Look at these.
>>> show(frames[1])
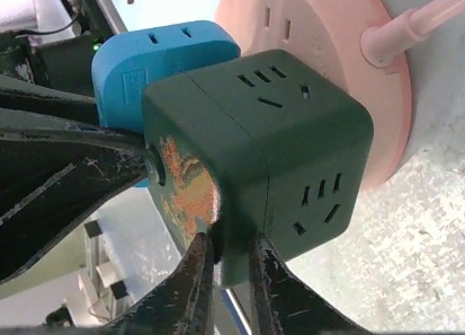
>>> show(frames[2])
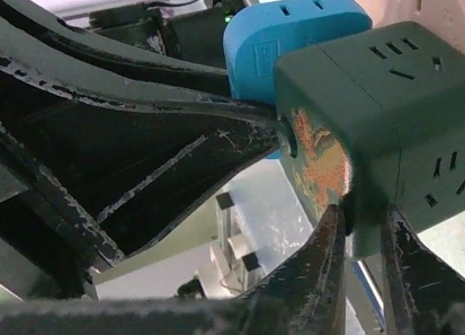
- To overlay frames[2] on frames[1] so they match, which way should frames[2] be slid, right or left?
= left
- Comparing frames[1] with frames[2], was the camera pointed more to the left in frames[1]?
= no
